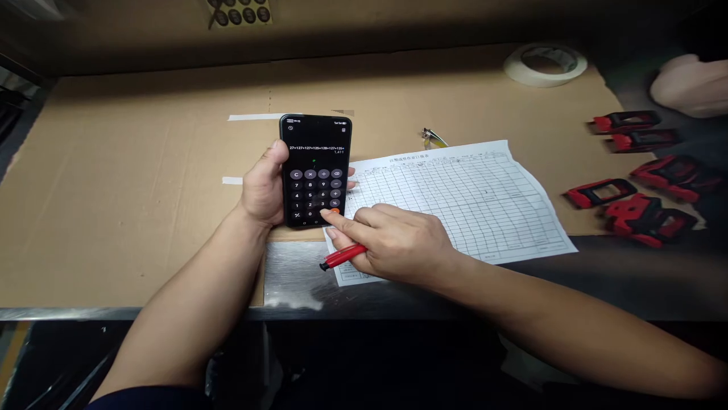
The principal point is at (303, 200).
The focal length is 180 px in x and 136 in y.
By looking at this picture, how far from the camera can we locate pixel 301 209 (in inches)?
8.60

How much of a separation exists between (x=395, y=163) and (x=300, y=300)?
275 mm

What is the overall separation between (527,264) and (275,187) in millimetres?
332

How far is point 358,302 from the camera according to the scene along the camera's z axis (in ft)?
0.730

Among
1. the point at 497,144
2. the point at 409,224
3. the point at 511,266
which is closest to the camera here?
the point at 409,224

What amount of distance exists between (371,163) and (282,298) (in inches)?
10.64

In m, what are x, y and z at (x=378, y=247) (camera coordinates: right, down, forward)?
(0.062, 0.052, 0.149)

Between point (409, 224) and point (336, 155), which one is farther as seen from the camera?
point (336, 155)

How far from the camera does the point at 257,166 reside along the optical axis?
0.524 ft

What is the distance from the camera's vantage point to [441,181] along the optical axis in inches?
9.74

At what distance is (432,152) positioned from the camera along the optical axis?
0.259 meters

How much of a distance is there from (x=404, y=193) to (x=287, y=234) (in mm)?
176

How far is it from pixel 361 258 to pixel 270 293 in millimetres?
141

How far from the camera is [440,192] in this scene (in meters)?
0.241

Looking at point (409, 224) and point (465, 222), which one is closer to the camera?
point (409, 224)

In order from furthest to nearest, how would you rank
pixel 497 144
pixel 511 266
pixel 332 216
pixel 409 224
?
pixel 497 144, pixel 511 266, pixel 332 216, pixel 409 224

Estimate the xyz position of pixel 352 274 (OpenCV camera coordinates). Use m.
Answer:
(0.061, 0.122, 0.226)

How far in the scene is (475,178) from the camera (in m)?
0.248

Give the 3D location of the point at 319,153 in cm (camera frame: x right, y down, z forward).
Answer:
(1.7, -6.9, 19.6)

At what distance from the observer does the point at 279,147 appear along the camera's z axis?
6.12 inches

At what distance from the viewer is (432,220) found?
16.0 cm

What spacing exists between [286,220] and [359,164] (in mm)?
152
